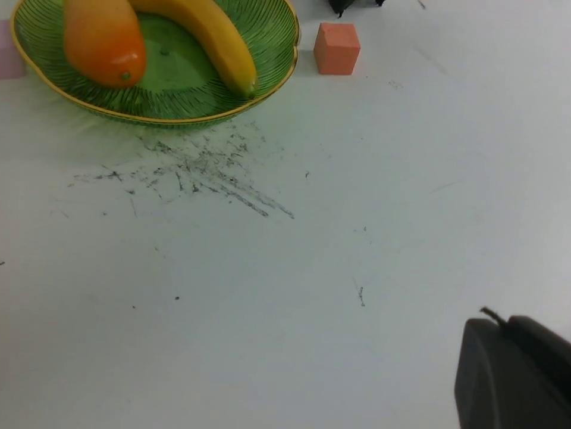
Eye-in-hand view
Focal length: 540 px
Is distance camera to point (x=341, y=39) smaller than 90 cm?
yes
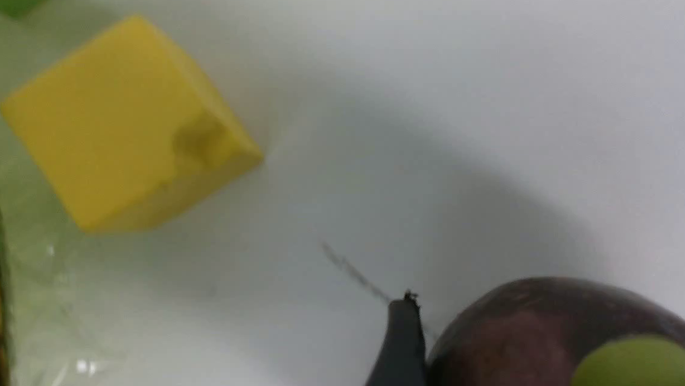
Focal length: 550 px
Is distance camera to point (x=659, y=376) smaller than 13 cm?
yes
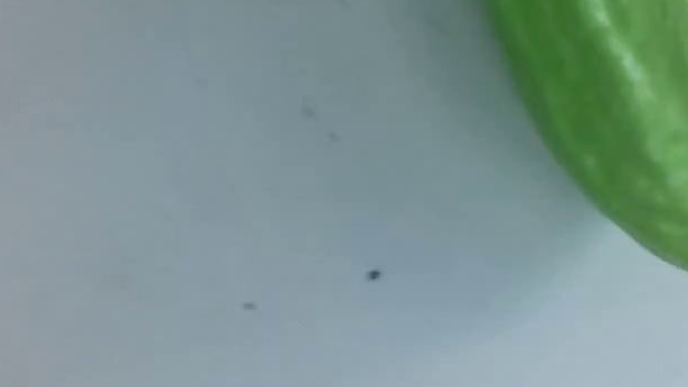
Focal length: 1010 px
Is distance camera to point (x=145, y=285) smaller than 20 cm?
no
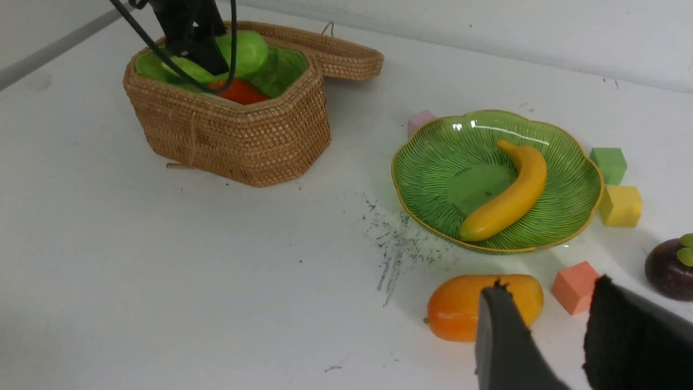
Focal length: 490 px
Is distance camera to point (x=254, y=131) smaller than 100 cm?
yes
